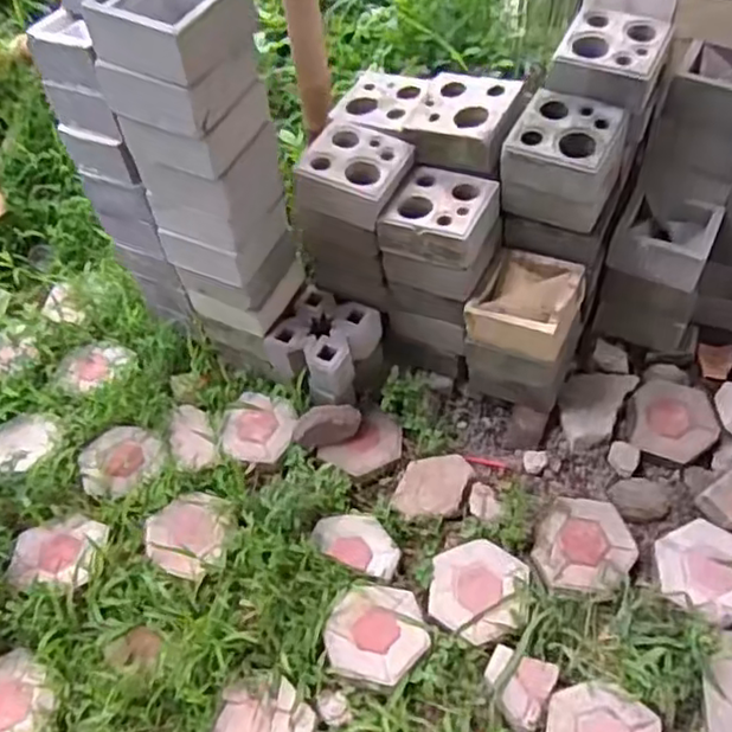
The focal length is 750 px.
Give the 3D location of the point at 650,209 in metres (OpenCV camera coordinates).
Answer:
(0.623, -0.343, 1.650)

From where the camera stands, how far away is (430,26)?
2322 mm

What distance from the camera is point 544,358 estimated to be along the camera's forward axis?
1576 mm

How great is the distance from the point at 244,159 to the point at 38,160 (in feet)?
3.420

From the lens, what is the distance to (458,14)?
91.15 inches

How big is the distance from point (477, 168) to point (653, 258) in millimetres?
448

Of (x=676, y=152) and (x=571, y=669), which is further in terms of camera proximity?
(x=676, y=152)

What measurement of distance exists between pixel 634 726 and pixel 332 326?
996mm

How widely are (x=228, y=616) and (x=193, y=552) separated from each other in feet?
0.534

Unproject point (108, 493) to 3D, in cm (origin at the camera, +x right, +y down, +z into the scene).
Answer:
(-56.8, 28.1, 166.3)

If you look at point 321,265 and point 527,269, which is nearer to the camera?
point 527,269

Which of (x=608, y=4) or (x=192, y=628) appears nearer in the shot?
(x=192, y=628)

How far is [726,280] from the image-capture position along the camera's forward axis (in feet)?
5.550

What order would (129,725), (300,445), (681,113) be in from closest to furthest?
(129,725)
(681,113)
(300,445)

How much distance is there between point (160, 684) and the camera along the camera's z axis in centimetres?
140.9

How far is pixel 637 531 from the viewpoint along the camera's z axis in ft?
5.173

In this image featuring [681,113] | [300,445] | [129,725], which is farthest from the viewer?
[300,445]

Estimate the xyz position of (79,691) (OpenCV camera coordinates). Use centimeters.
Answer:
(-53.3, 60.6, 140.5)

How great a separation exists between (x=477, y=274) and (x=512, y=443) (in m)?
0.413

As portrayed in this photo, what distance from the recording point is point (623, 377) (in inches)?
69.74

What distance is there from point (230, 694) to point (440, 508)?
0.566 meters

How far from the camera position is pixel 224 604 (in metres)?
1.498

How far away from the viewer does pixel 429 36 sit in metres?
2.320
